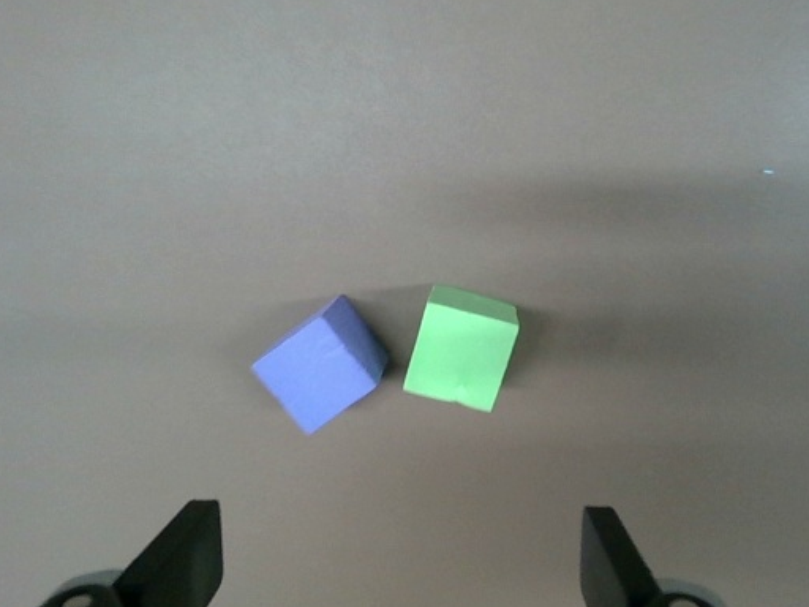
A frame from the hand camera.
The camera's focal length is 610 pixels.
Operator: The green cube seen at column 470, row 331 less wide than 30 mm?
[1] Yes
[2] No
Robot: [2] No
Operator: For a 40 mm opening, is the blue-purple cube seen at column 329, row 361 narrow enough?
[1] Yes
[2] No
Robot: [2] No
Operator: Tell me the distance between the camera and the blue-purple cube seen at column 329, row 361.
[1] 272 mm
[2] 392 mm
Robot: [2] 392 mm
